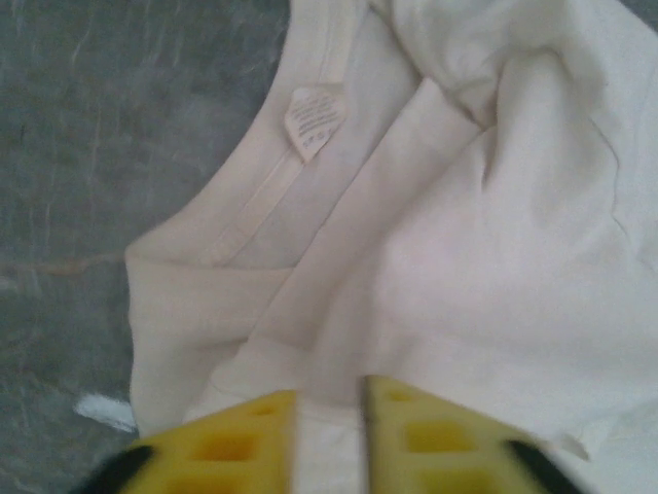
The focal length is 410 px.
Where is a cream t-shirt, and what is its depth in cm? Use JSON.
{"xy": [494, 257], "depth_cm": 17.0}
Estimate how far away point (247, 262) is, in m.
0.17
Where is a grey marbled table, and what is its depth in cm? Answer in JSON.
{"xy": [93, 124], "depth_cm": 16.3}
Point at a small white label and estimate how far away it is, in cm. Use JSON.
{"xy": [312, 118], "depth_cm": 18.1}
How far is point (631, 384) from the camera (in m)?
0.18
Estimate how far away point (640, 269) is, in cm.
18.4
